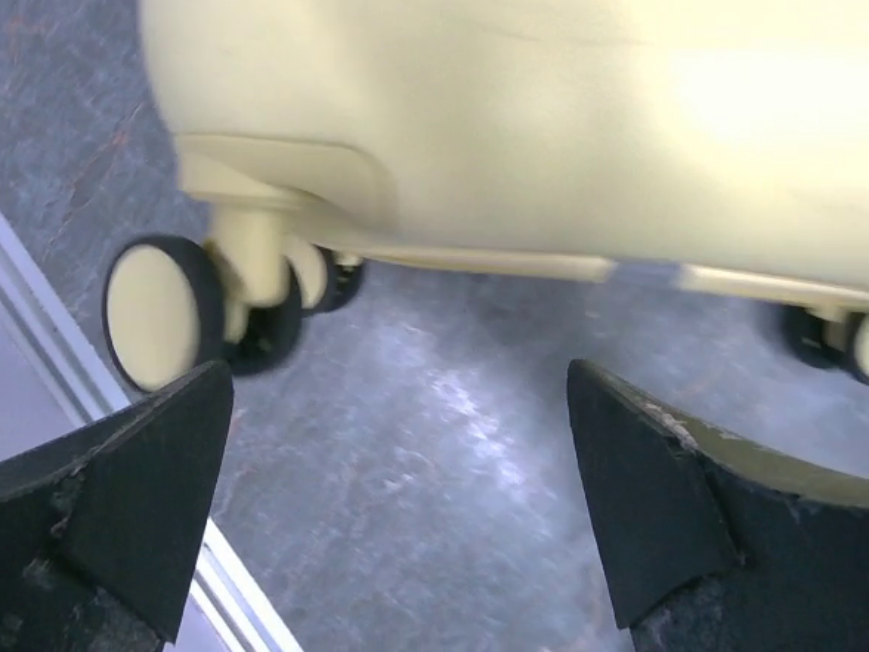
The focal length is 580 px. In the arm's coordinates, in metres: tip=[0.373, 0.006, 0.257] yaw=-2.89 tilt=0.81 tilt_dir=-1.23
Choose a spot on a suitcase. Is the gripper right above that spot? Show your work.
Suitcase: pixel (594, 111)
Going straight down, the gripper lands at: (432, 299)
Gap right in the image ≈ 0.050 m
Gap up in the image ≈ 0.066 m
Image right, in the arm's axes = (cos(yaw), sin(yaw)) = (cos(-2.89), sin(-2.89)) = (-0.969, -0.249)
Image up, in the arm's axes = (-sin(yaw), cos(yaw)) = (0.249, -0.969)
Move = gap right × image right + gap up × image up = 0.050 × (-0.969, -0.249) + 0.066 × (0.249, -0.969) = (-0.032, -0.076) m
Target = tip + move = (0.373, 0.006) + (-0.032, -0.076) = (0.341, -0.070) m
Distance to move = √((-0.032)² + (-0.076)²) = 0.082 m
Lined up (within 0.02 m)? 0.082 ≥ 0.02, so no
